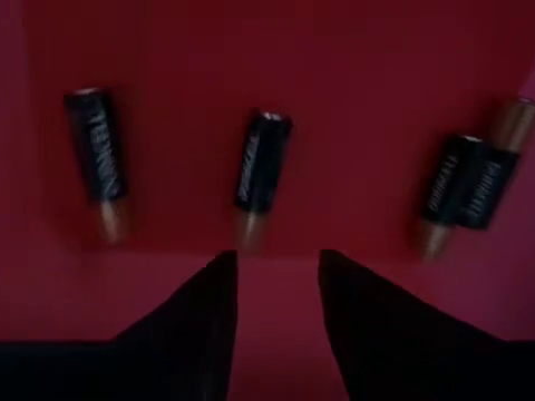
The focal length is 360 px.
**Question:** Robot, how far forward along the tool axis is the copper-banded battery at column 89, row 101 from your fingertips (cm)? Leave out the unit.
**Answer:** 1.6

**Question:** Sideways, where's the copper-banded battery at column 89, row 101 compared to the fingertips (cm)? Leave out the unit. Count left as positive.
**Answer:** +5.7

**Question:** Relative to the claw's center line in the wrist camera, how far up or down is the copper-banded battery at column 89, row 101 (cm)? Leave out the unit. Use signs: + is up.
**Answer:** +4.7

